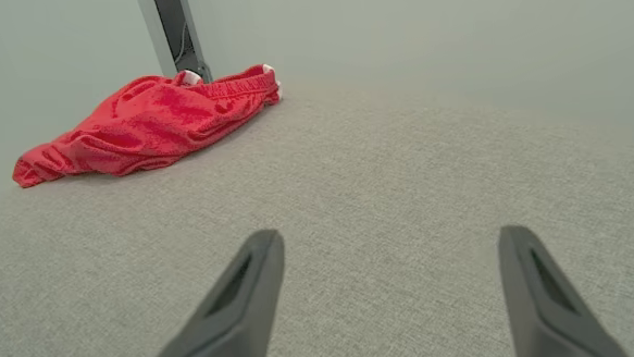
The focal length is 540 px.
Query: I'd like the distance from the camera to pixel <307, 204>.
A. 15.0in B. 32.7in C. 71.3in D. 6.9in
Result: A
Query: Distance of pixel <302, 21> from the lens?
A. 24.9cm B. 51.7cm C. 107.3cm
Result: C
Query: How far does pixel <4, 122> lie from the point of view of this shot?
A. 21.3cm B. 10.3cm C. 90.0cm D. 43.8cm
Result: C
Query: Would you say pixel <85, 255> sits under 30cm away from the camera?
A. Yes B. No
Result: B
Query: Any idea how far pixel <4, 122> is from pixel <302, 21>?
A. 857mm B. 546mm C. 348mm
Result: B
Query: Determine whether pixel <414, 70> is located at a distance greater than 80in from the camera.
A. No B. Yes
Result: A
